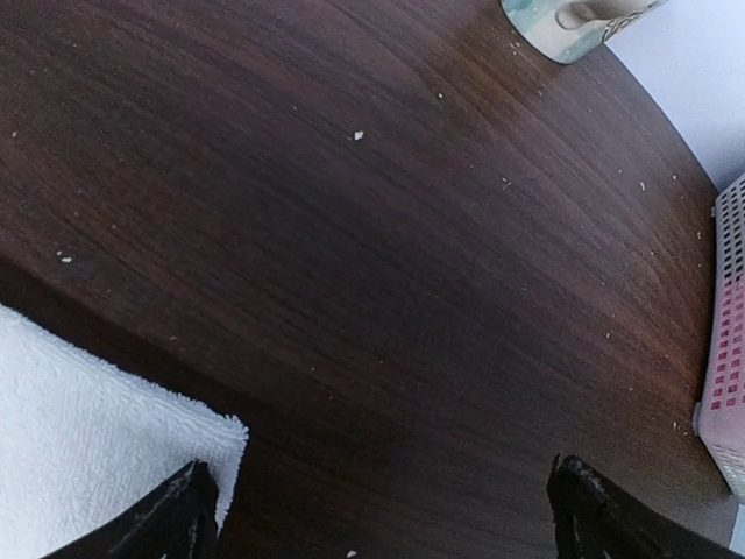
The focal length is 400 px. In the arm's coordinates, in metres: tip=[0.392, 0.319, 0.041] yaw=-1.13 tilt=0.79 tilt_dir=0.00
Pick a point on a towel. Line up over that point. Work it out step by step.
Towel: pixel (94, 436)
Spot straight below the gripper: (350, 470)
Offset right in the image ≈ -0.079 m
Offset up in the image ≈ 0.008 m
Image right, in the arm's axes = (cos(yaw), sin(yaw)) = (cos(-1.13), sin(-1.13)) = (0.427, -0.904)
Image up, in the arm's axes = (-sin(yaw), cos(yaw)) = (0.904, 0.427)
Move = offset right * image right + offset up * image up = -0.079 * (0.427, -0.904) + 0.008 * (0.904, 0.427) = (-0.027, 0.075) m
Target = tip + move = (0.392, 0.319) + (-0.027, 0.075) = (0.365, 0.394) m
Length of the move = sqrt((-0.027)^2 + 0.075^2) = 0.080 m
Lined up before the move (within 0.02 m)? 0.080 >= 0.02, so no
